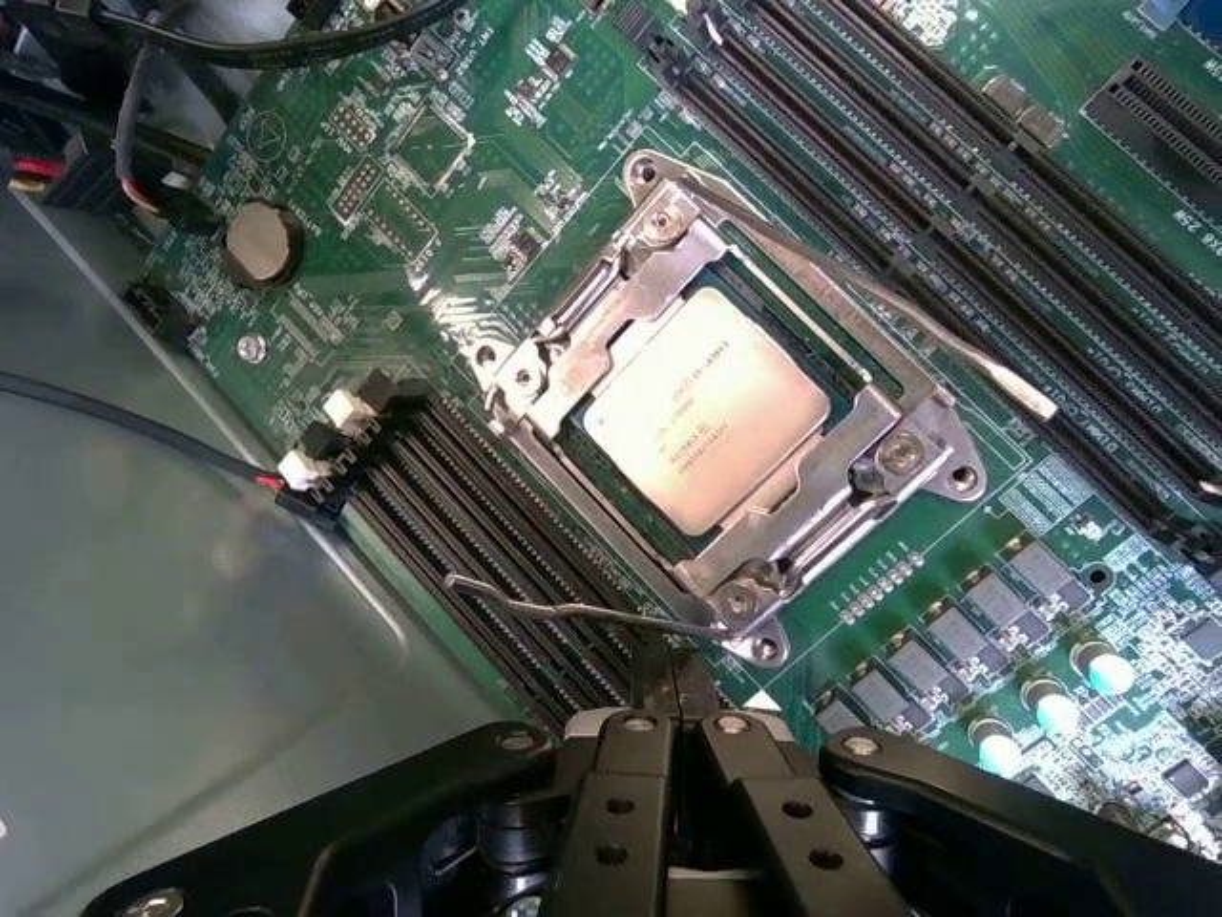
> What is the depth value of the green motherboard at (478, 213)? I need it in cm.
17.9 cm
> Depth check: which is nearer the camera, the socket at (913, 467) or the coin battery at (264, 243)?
the socket
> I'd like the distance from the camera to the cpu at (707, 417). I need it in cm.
16.1 cm
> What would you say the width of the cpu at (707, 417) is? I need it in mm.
43 mm
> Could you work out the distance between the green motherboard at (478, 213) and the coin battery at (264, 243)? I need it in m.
0.059 m
